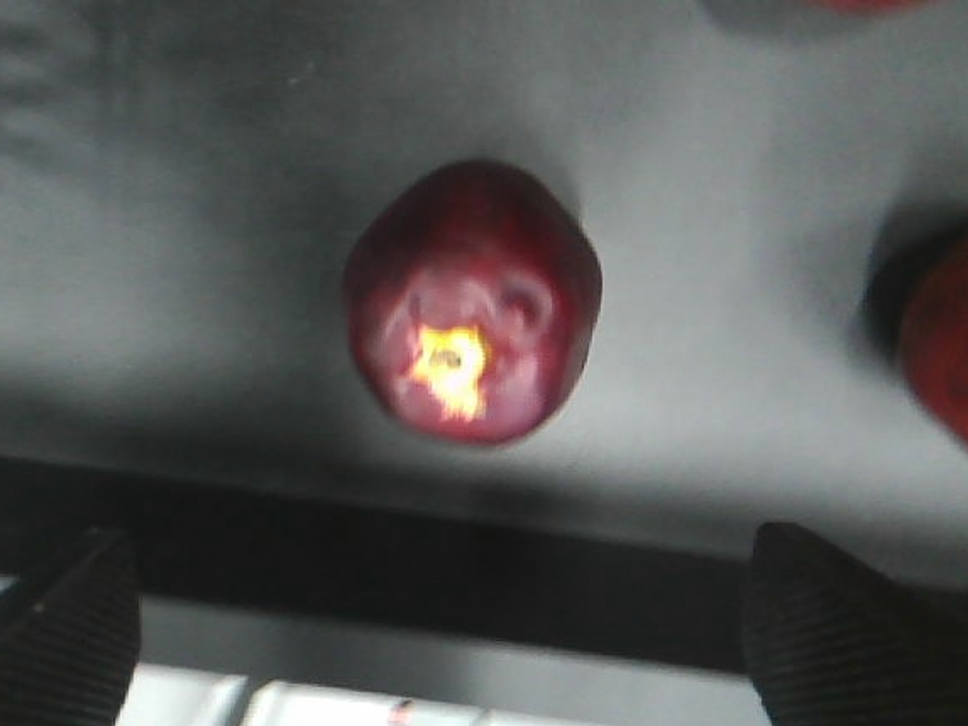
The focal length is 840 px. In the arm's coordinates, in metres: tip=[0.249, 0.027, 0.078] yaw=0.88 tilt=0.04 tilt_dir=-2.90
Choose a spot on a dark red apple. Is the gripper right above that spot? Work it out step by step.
Dark red apple: pixel (473, 283)
Spot straight below the gripper: (449, 368)
Error right in the picture ~ 0.006 m
Error up in the picture ~ 0.021 m
Picture right, in the arm's axes = (cos(yaw), sin(yaw)) = (cos(0.88), sin(0.88)) = (0.637, 0.771)
Picture up, in the arm's axes = (-sin(yaw), cos(yaw)) = (-0.771, 0.637)
Move = error right * picture right + error up * picture up = 0.006 * (0.637, 0.771) + 0.021 * (-0.771, 0.637) = (-0.012, 0.018) m
Target = tip + move = (0.249, 0.027) + (-0.012, 0.018) = (0.237, 0.045) m
Distance to move = sqrt((-0.012)**2 + 0.018**2) = 0.022 m
Lined up (within 0.02 m)? 0.022 >= 0.02, so no
